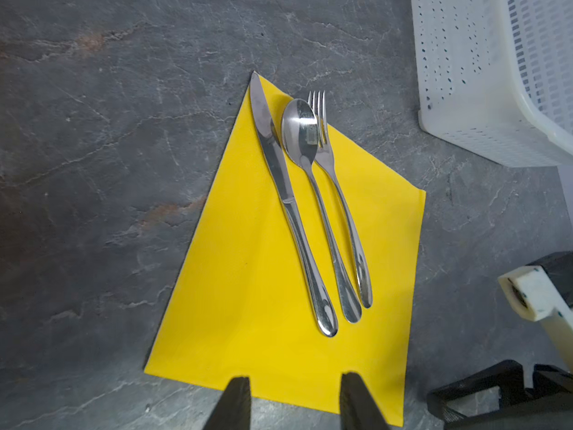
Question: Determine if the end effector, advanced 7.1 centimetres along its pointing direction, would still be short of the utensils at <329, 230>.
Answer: Yep.

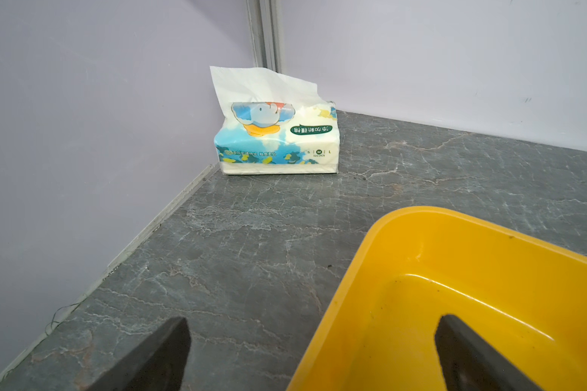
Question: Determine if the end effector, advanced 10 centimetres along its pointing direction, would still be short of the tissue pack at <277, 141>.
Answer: Yep.

